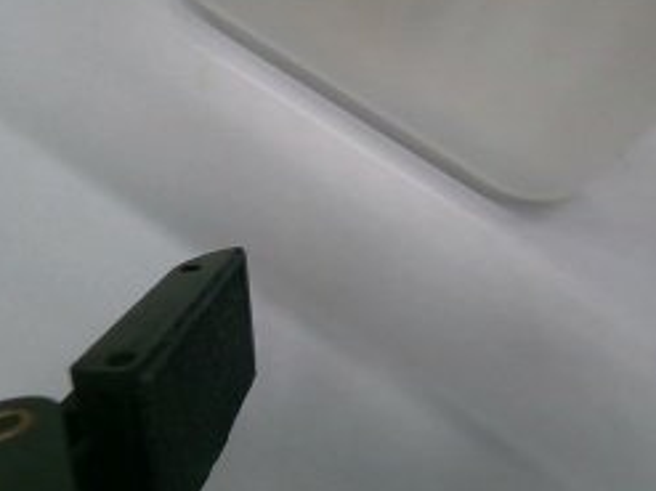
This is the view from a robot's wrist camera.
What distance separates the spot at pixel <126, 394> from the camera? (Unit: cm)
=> Maybe 6.5 cm.
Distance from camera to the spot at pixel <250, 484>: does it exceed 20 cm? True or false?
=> False
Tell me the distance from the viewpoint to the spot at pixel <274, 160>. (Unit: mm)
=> It's 151 mm away.
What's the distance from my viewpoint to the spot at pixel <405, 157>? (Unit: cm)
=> The depth is 15.9 cm.
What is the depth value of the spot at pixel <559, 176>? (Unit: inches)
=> About 5.5 in.
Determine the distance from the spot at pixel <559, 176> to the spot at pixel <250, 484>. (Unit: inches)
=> About 3.9 in.
